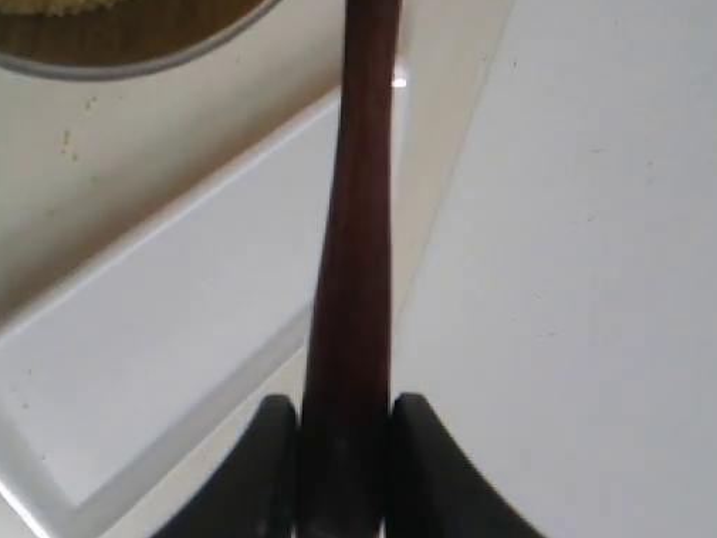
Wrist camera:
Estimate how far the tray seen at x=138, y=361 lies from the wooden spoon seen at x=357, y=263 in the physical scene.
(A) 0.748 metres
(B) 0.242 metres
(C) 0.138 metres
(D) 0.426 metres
(B)
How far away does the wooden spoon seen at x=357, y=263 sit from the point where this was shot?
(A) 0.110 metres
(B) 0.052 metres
(A)
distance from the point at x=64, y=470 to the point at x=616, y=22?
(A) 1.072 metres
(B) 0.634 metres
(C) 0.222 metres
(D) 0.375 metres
(D)
